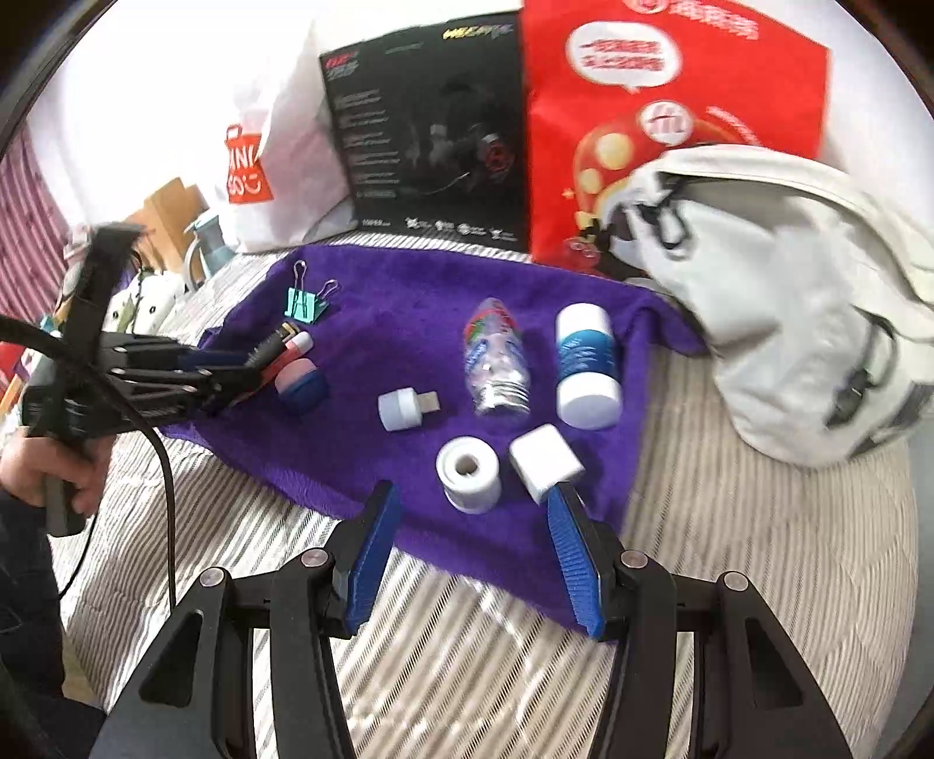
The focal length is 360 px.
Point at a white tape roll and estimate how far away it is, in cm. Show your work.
Pixel: (468, 465)
Edges: (439, 478), (498, 472)
Size in the image = sqrt((498 - 439)^2 + (478 - 472)^2) = 59 px
Actual size: about 2.8 cm
Depth = focal length * actual size / size in the image = 360 * 2.8 / 59 = 17.1 cm
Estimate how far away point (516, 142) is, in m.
0.242
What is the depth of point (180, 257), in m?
0.632
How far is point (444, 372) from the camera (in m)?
0.243
